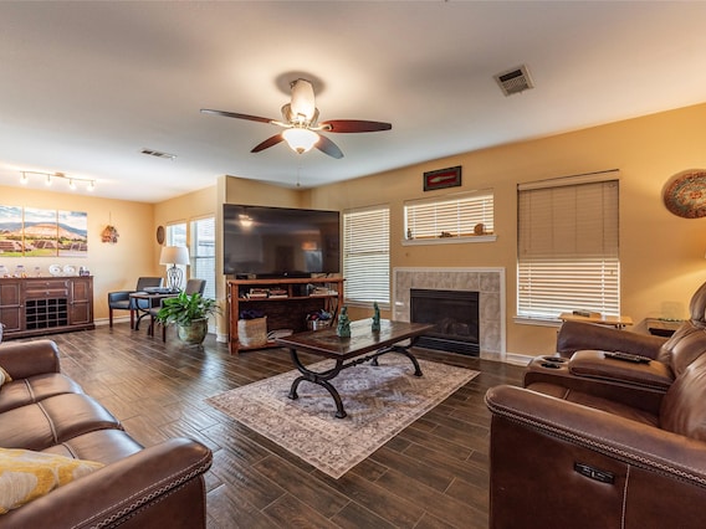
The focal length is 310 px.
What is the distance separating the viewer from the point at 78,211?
589 cm

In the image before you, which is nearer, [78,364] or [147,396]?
[147,396]

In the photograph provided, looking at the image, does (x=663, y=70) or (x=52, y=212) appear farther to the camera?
(x=52, y=212)

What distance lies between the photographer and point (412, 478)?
172 cm

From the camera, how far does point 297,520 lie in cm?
143

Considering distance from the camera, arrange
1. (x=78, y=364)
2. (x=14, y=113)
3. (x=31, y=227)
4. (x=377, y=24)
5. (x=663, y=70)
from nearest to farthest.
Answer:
(x=377, y=24) → (x=663, y=70) → (x=14, y=113) → (x=78, y=364) → (x=31, y=227)

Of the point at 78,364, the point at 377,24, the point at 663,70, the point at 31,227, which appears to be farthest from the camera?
the point at 31,227

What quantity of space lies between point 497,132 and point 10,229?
7578 millimetres

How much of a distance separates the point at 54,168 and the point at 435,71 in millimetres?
5163

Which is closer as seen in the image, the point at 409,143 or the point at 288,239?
the point at 409,143

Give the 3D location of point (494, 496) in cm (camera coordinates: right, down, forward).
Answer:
(52, 86, 118)

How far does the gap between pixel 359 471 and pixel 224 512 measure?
2.32ft

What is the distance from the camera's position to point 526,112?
9.32 ft

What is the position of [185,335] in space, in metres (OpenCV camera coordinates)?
(-2.31, 0.99, 4.32)

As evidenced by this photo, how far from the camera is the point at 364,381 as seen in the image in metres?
3.00

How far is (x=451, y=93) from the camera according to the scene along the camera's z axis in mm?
2508

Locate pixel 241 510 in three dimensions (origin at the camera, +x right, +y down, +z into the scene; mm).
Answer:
(-528, 1170, 1487)

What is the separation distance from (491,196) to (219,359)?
152 inches

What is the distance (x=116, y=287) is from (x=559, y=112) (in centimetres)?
782

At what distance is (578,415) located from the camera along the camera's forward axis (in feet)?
3.43

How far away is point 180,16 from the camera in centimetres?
169

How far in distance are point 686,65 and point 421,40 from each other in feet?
6.19

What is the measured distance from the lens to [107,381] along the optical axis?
3093mm
